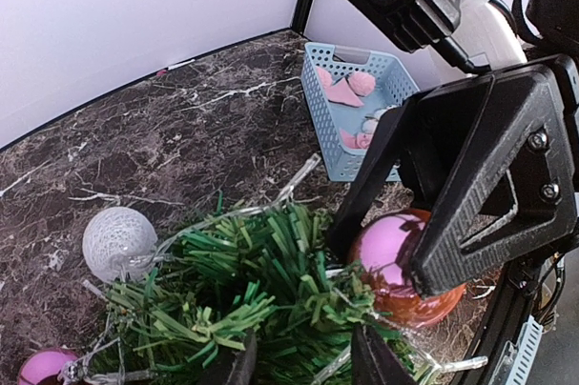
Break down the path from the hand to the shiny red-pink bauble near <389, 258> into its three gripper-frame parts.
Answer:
right: 2.9 cm, up: 1.6 cm and forward: 2.2 cm
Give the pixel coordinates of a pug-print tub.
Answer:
not in this picture
